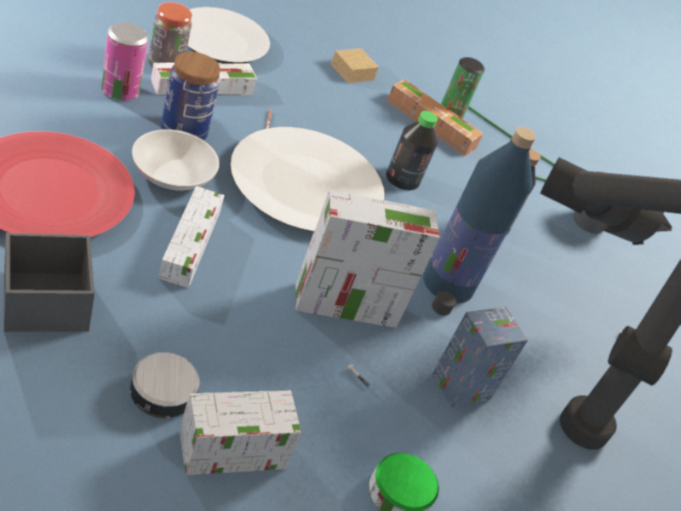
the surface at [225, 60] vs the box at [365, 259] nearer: box at [365, 259]
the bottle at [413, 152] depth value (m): 1.60
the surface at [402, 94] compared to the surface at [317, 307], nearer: surface at [317, 307]
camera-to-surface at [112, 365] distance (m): 1.21
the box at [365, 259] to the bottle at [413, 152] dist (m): 0.36
